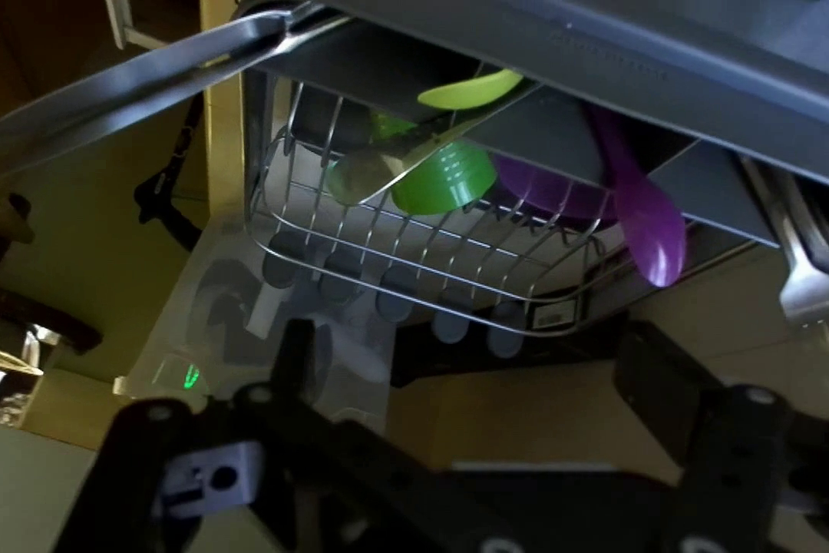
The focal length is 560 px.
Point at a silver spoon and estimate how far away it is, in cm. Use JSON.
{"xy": [364, 176], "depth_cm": 27.7}
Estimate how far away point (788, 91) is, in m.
0.226
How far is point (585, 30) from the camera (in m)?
0.222
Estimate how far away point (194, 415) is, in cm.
11.1
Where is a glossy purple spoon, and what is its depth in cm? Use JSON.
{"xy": [652, 223], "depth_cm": 25.0}
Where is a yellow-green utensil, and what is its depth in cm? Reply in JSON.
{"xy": [471, 91], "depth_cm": 22.3}
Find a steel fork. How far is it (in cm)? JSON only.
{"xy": [814, 287], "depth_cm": 26.3}
